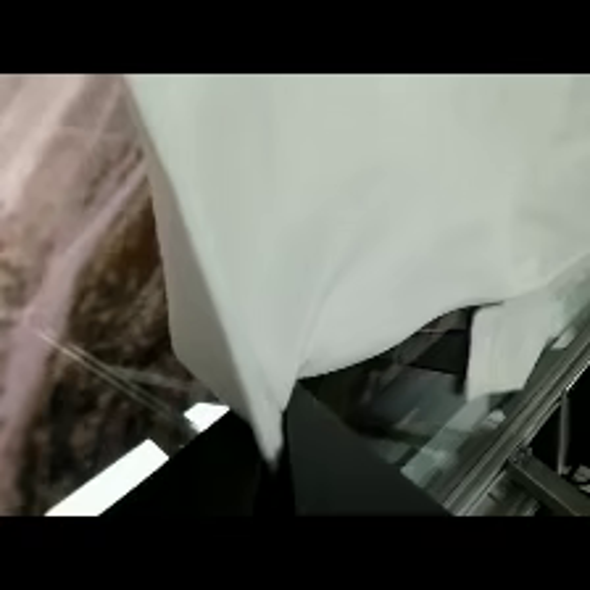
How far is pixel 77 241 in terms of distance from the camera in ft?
0.869

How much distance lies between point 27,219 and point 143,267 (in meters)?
0.059

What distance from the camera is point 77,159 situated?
25.6 cm

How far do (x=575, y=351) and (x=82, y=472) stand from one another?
62.5 centimetres

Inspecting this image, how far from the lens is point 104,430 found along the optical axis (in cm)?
30.0

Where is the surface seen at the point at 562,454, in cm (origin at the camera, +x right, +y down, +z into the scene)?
(34.3, 17.9, 75.6)

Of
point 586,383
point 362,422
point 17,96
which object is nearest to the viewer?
point 17,96

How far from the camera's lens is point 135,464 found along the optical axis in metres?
0.319

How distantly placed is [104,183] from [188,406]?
128 millimetres

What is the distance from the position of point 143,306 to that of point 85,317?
0.029 m

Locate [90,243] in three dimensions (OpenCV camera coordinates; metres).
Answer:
(-0.078, -0.026, 0.269)

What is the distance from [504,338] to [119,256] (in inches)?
16.71

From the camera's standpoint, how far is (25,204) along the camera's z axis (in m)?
0.246

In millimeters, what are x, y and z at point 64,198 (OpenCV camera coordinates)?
(-85, -43, 256)

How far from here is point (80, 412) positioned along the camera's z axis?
0.946 ft

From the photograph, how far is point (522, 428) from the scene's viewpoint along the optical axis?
2.176ft

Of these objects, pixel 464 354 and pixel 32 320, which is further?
pixel 464 354

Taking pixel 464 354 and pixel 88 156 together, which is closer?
pixel 88 156

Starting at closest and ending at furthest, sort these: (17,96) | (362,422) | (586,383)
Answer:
(17,96)
(362,422)
(586,383)

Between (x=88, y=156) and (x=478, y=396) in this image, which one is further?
(x=478, y=396)

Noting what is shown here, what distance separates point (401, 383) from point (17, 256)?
1.054 feet

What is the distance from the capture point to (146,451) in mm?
321

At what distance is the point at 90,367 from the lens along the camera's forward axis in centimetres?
28.6
